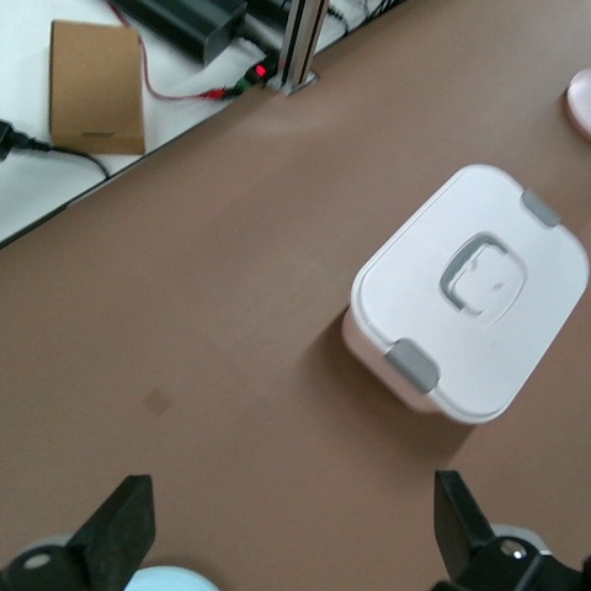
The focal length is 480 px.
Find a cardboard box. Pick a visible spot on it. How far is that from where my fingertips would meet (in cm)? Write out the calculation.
Where the fingertips would meet: at (296, 481), depth ≈ 16.4 cm
Cardboard box: at (96, 83), depth ≈ 68.0 cm
Forward = object depth − fingertip depth = 68.0 − 16.4 = 51.6 cm
Right of the fingertips ≈ -32.0 cm
Down from the fingertips ≈ -37.5 cm
Total distance = √(forward² + right² + down²) = √(51.6² + (-32.0)² + (-37.5)²) = 71.4 cm
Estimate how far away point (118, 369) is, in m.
0.611
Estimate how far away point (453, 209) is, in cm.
64.2
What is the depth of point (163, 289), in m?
0.659
